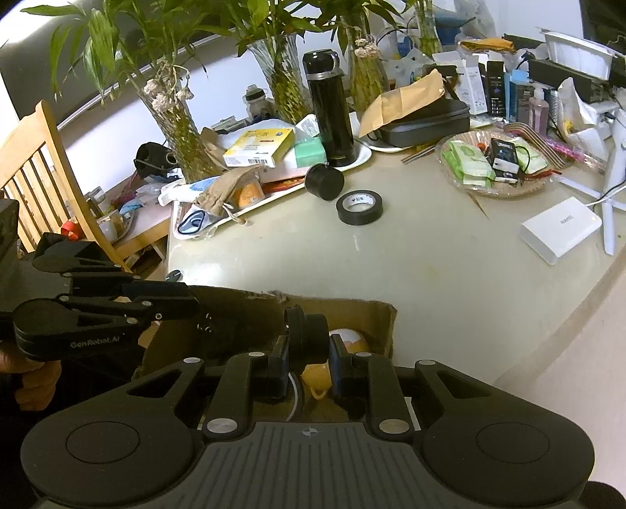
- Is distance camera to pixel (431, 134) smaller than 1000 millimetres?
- Yes
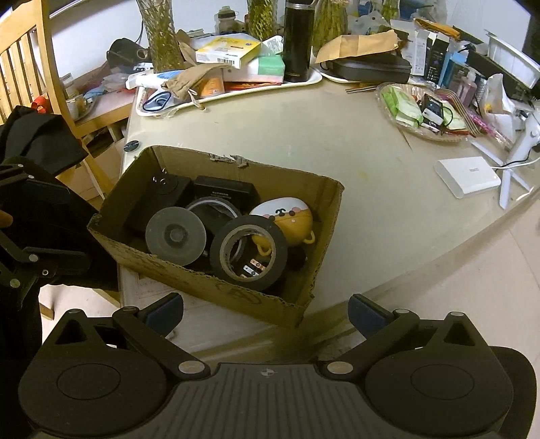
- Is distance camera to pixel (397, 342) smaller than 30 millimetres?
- No
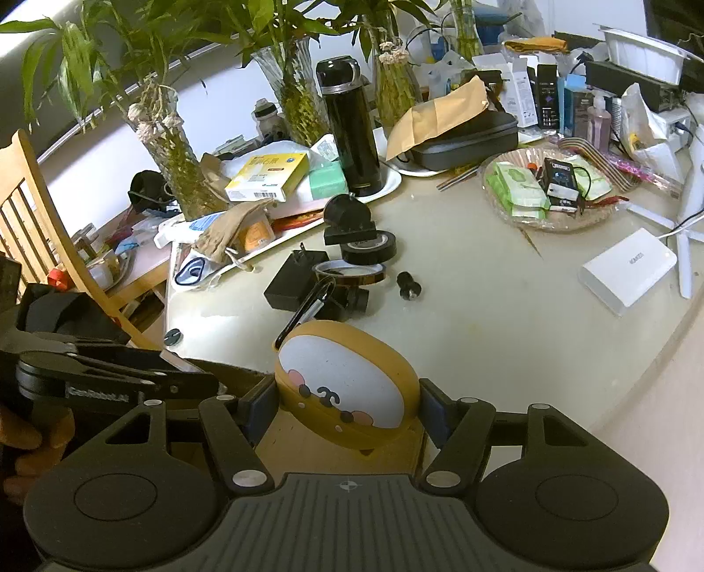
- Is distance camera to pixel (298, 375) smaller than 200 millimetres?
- Yes
